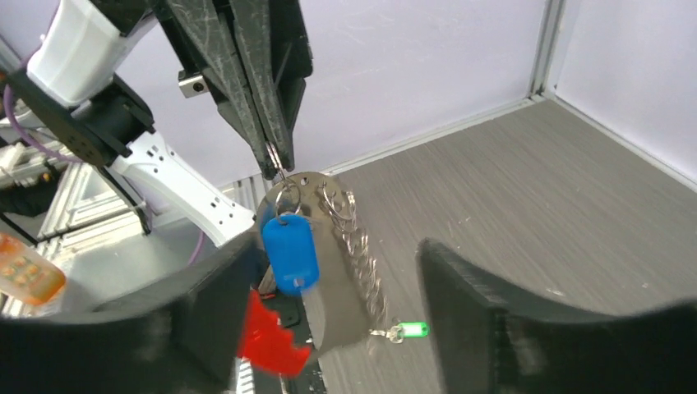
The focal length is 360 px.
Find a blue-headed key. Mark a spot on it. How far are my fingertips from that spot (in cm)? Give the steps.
Where the fingertips would meet: at (336, 244), depth ≈ 14.9 cm
Blue-headed key: at (290, 253), depth ≈ 16.0 cm
Forward = object depth − fingertip depth = 16.0 − 14.9 = 1.1 cm
Right of the fingertips ≈ -2.1 cm
Down from the fingertips ≈ 0.5 cm
Straight-line distance = √(forward² + right² + down²) = √(1.1² + (-2.1)² + 0.5²) = 2.4 cm
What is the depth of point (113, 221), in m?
0.842
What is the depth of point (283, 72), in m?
0.187
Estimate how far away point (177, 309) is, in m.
0.084
